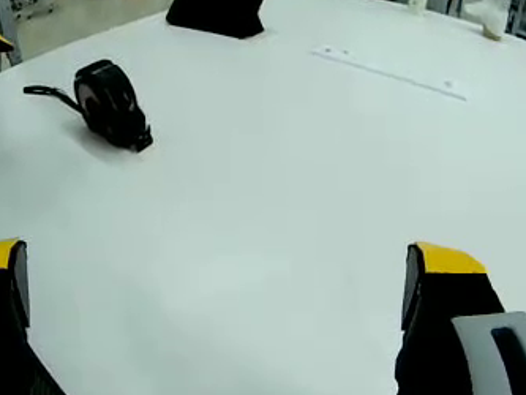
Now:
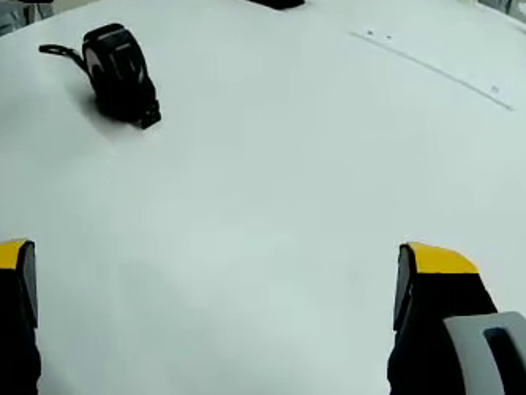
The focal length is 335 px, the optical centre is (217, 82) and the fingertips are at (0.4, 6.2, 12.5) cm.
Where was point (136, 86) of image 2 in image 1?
[128, 114]
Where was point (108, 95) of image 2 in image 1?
[103, 125]
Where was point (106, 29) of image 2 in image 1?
[97, 65]
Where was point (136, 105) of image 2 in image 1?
[129, 131]
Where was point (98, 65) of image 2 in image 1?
[93, 98]
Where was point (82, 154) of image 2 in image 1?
[78, 182]
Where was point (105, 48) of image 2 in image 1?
[98, 82]
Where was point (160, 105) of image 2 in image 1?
[152, 130]
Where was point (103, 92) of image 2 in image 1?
[97, 123]
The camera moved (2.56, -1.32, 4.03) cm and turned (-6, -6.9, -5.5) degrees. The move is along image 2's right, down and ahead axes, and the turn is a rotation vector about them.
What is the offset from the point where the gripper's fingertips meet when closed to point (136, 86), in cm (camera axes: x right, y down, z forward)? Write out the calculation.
Match in image 1: (128, 114)
Lens distortion: small
Corrected for the turn = (128, 114) rotated by (6, 6.9, 5.5) degrees = (169, 72)
Parallax in x = 169 − 136 = 33 px
Pixels from centre = 169 − 217 = -48 px
Depth = (focal length × move right − pixels from centre × move ahead) ÷ parallax = (335 × 2.56 − (-48) × 4.03) ÷ 33 = (857.6 − (-193.44)) ÷ 33 = 1051.04 ÷ 33 = 31.8 cm
Right of the camera = (x − centre x) × depth ÷ focal length = (136 − 217) × 31.8 ÷ 335 = -7.7 cm
Down from the camera = (y − centre y) × depth ÷ focal length = (86 − 82) × 31.8 ÷ 335 = 0.4 cm
From the fingertips = (right, down, depth) − fingertips = (-7.7, 0.4, 31.8) − (0.4, 6.2, 12.5) = (-8.1, -5.8, 19.3) cm
Between the fingers? no
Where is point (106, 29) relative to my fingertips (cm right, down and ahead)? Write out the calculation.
Match in image 1: (97, 65)
Lens distortion: small
Corrected for the turn = (97, 65) rotated by (6, 6.9, 5.5) degrees = (143, 21)
Parallax in x = 143 − 106 = 37 px
Pixels from centre = 143 − 217 = -74 px
Depth = (focal length × move right − pixels from centre × move ahead) ÷ parallax = (335 × 2.56 − (-74) × 4.03) ÷ 37 = (857.6 − (-298.22)) ÷ 37 = 1155.82 ÷ 37 = 31.2 cm
Right of the camera ≈ -10.8 cm
Down from the camera ≈ -5.2 cm
From the fingertips = (right, down, depth) − fingertips = (-10.8, -5.2, 31.2) − (0.4, 6.2, 12.5) = (-11.2, -11.4, 18.7) cm
Between the fingers? no
